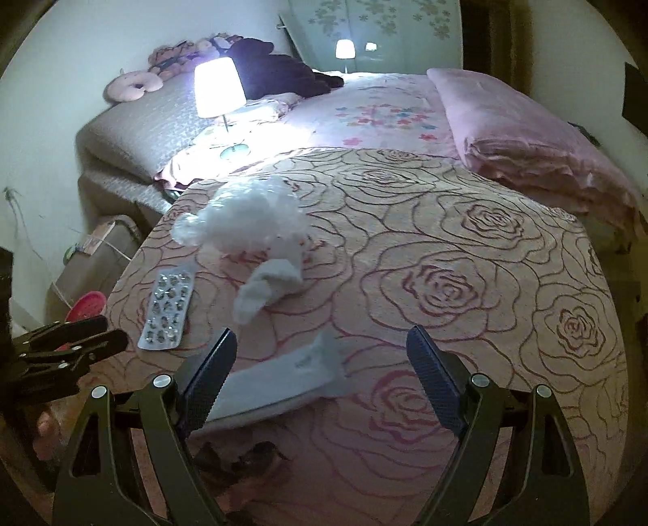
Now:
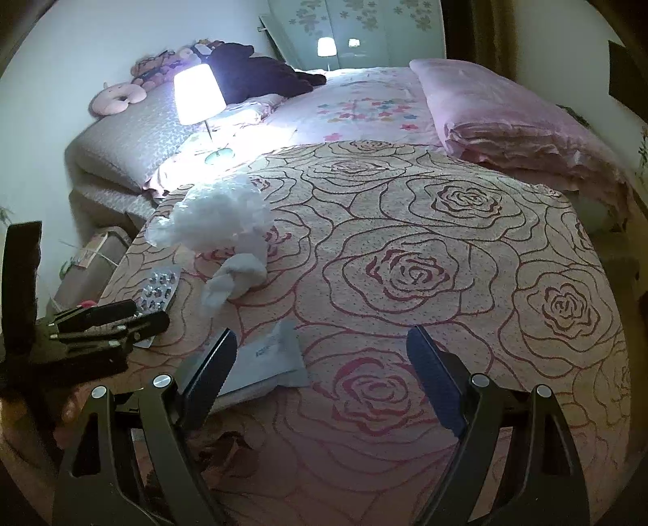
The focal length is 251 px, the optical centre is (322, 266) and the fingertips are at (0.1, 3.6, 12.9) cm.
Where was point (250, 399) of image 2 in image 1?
[291, 410]
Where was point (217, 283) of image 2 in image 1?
[253, 289]
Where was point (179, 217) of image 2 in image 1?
[211, 216]
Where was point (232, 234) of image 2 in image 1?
[264, 237]
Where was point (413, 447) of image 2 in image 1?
[441, 454]
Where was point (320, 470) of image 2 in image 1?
[355, 478]
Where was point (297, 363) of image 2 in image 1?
[337, 374]
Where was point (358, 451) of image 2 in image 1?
[391, 459]
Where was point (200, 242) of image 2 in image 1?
[231, 243]
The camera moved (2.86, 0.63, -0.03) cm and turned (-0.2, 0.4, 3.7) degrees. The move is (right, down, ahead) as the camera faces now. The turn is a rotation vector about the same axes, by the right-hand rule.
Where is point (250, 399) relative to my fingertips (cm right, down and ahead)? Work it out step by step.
Match in image 1: (291, 410)
Lens distortion: too large to triangulate
Estimated depth ≈ 13.0 cm
Right of the camera ≈ -4.2 cm
Down from the camera ≈ 7.9 cm
From the fingertips = (right, down, depth) - fingertips = (-4.2, 7.9, 13.0) - (0.1, 3.6, 12.9) = (-4.3, 4.3, 0.1) cm
Between the fingers? no
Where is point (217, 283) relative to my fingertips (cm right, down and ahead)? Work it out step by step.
Match in image 1: (253, 289)
Lens distortion: too large to triangulate
Estimated depth ≈ 17.7 cm
Right of the camera ≈ -7.9 cm
Down from the camera ≈ 1.3 cm
From the fingertips = (right, down, depth) - fingertips = (-7.9, 1.3, 17.7) - (0.1, 3.6, 12.9) = (-8.0, -2.3, 4.8) cm
Between the fingers? no
